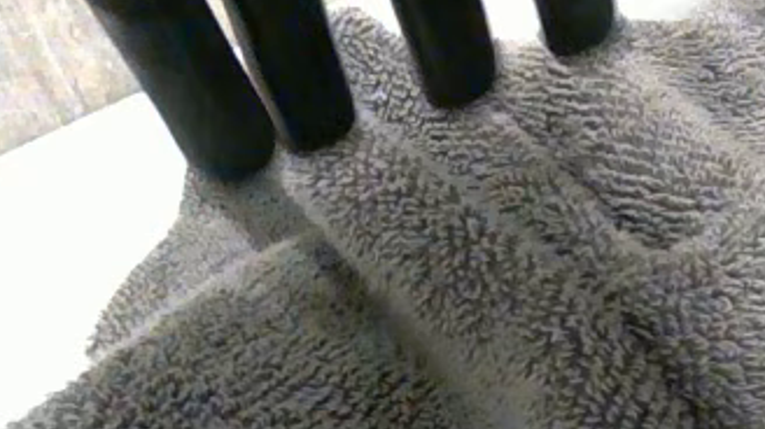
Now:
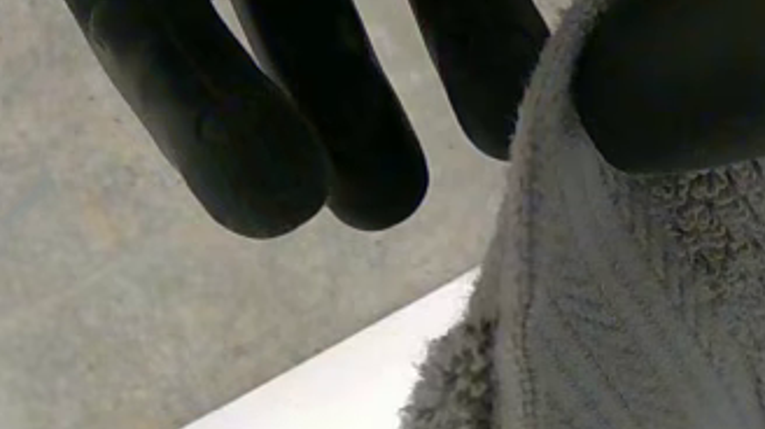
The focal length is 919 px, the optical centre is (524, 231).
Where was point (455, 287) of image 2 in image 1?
out of view
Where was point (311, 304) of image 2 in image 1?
out of view
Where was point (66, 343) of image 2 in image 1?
out of view
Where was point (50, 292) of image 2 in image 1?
out of view
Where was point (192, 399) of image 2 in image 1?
out of view
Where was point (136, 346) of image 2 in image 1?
out of view
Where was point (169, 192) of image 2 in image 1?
out of view
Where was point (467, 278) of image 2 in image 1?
out of view
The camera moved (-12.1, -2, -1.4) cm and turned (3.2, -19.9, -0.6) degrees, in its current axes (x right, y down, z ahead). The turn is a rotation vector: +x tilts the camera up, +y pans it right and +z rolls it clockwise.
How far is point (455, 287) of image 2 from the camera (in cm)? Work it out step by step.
In image 1: out of view, so can't triangulate
Depth ≈ 65.5 cm
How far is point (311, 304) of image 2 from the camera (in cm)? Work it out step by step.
In image 1: out of view, so can't triangulate
Depth ≈ 64.4 cm
